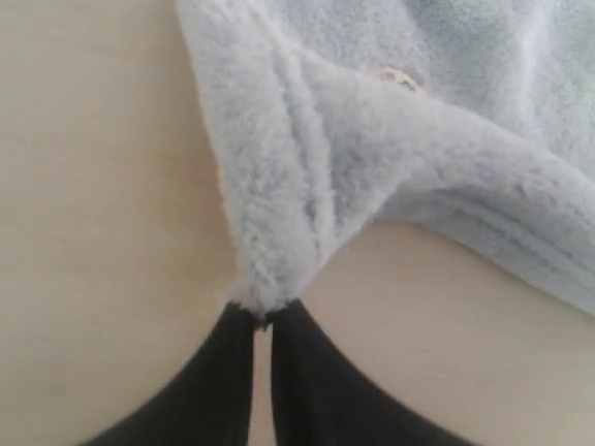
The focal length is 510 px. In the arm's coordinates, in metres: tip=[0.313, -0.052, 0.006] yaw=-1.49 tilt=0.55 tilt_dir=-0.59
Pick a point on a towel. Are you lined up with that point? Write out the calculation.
Towel: at (262, 181)
Going straight down, the gripper lands at: (243, 346)
Gap right in the picture ~ 0.004 m
Gap up in the picture ~ 0.045 m
Picture right, in the arm's axes = (cos(yaw), sin(yaw)) = (cos(-1.49), sin(-1.49)) = (0.081, -0.997)
Picture up, in the arm's axes = (-sin(yaw), cos(yaw)) = (0.997, 0.081)
Move = gap right * picture right + gap up * picture up = 0.004 * (0.081, -0.997) + 0.045 * (0.997, 0.081) = (0.045, 0.000) m
Goal = tip + move = (0.313, -0.052) + (0.045, 0.000) = (0.358, -0.052) m
Length of the move = sqrt(0.045**2 + 0.000**2) = 0.045 m
Lined up (within 0.02 m)? 0.045 >= 0.02, so no
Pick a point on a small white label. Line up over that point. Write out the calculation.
Small white label: at (399, 75)
Going straight down, the gripper lands at: (243, 346)
Gap right in the picture ~ 0.050 m
Gap up in the picture ~ 0.080 m
Picture right, in the arm's axes = (cos(yaw), sin(yaw)) = (cos(-1.49), sin(-1.49)) = (0.081, -0.997)
Picture up, in the arm's axes = (-sin(yaw), cos(yaw)) = (0.997, 0.081)
Move = gap right * picture right + gap up * picture up = 0.050 * (0.081, -0.997) + 0.080 * (0.997, 0.081) = (0.084, -0.043) m
Goal = tip + move = (0.313, -0.052) + (0.084, -0.043) = (0.397, -0.095) m
Length of the move = sqrt(0.084**2 + (-0.043)**2) = 0.094 m
Lined up already (within 0.02 m)? 0.094 >= 0.02, so no
